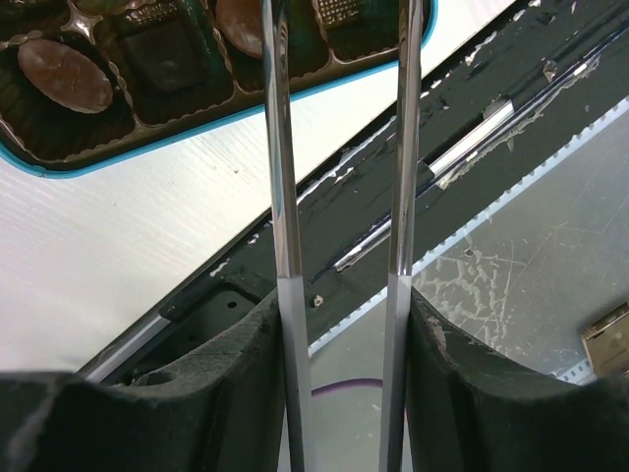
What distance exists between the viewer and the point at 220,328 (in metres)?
0.314

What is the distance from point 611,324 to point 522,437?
54.0cm

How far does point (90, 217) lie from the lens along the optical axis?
0.254 metres

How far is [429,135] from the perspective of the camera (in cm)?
27.7

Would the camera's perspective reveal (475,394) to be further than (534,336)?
No

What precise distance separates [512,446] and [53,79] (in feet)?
0.708

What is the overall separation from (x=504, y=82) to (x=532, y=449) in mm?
274

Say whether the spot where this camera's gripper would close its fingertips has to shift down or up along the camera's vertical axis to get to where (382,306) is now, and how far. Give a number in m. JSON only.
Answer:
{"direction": "down", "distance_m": 0.041}

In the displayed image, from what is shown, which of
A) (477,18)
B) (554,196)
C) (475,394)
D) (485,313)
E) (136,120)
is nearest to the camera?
(475,394)

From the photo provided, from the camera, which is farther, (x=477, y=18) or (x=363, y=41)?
(x=477, y=18)

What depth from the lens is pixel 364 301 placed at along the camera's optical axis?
348 mm

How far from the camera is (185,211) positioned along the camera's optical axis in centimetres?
26.7

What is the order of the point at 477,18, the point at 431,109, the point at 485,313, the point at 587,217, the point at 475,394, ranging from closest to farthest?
the point at 475,394, the point at 477,18, the point at 431,109, the point at 587,217, the point at 485,313

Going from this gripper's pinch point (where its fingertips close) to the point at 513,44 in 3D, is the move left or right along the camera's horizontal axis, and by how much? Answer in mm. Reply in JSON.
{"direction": "right", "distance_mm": 113}

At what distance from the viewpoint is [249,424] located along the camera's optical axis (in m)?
0.079

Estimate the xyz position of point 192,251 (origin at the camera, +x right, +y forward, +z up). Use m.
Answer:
(-0.079, 0.284, -0.010)

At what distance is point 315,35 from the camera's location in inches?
7.42

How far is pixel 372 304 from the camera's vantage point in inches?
13.97

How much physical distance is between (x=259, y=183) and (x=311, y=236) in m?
0.055

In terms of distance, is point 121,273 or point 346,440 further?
point 346,440

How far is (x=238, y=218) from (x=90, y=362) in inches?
6.13

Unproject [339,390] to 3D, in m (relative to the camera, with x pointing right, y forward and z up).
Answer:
(0.025, 0.415, -0.152)

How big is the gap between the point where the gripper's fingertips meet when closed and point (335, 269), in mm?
171

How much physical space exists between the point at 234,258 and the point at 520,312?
302mm

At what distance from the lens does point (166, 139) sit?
7.21 inches

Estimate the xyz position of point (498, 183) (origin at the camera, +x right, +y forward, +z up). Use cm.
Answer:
(14.1, 31.4, 4.0)

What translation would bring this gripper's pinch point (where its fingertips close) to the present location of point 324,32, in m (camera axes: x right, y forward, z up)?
(-0.006, 0.038, 0.108)
